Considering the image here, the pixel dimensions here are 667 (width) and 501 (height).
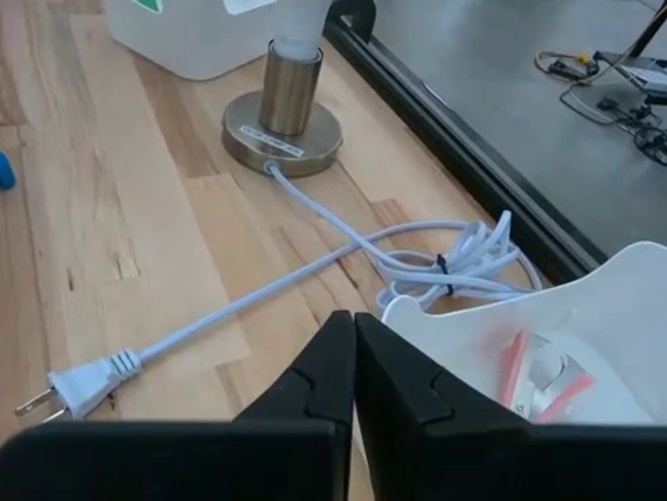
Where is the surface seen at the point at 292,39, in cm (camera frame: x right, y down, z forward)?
(-2.8, -14.3, 30.7)

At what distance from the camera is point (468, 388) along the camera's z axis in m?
0.068

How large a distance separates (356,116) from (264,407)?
1.314ft

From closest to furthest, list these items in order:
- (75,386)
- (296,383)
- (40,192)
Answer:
(296,383)
(75,386)
(40,192)

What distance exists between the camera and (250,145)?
1.111ft

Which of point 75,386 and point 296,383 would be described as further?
point 75,386

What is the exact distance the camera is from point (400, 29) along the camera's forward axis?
289.4 centimetres

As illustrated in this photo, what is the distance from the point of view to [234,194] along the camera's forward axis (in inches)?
12.76

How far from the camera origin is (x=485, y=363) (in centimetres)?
26.5

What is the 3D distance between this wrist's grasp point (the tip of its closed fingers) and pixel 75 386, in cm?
15.6

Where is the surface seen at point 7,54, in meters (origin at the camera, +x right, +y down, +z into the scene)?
(-0.282, -0.169, 0.375)

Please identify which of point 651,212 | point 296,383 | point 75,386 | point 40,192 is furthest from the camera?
point 651,212

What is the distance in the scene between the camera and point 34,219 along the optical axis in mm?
270

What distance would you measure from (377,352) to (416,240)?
10.31 inches

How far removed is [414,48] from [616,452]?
3018 mm

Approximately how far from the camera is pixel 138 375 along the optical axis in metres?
0.222

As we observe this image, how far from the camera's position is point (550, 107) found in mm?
2620

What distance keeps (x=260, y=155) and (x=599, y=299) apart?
0.799ft

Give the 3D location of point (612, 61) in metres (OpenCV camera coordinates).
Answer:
(1.779, -1.206, 2.975)

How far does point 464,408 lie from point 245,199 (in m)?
0.280

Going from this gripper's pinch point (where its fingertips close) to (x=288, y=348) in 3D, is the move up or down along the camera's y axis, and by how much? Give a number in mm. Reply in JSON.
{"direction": "down", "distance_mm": 36}

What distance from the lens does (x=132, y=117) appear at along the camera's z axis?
356 mm

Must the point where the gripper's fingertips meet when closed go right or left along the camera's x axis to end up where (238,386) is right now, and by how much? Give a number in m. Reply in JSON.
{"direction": "left", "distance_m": 0.054}

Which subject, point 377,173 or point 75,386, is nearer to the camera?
point 75,386

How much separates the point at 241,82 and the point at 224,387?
0.303 meters

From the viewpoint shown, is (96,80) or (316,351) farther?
(96,80)

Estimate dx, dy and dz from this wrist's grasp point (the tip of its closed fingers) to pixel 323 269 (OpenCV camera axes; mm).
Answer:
(-12, -7, 188)
